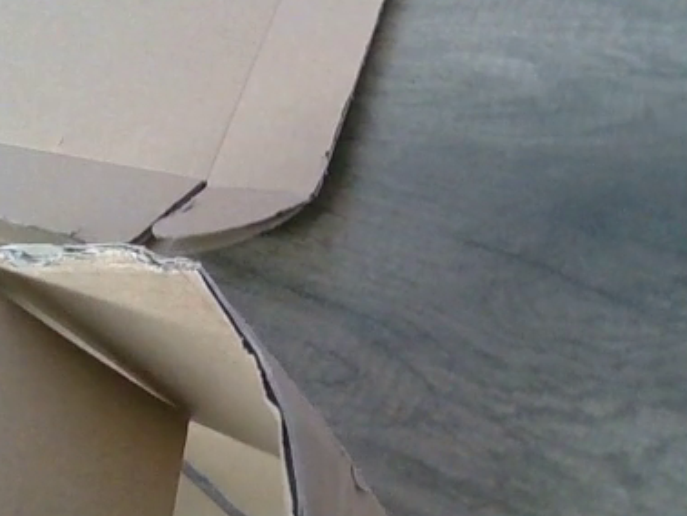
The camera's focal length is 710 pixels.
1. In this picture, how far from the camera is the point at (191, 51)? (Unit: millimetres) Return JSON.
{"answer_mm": 377}
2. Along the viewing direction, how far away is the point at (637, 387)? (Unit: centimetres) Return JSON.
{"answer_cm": 24.3}
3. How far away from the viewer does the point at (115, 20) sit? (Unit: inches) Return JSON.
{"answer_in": 15.7}
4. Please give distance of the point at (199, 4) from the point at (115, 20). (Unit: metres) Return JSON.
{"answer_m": 0.049}
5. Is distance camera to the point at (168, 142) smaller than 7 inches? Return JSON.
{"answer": false}
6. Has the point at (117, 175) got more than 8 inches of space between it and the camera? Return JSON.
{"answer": true}
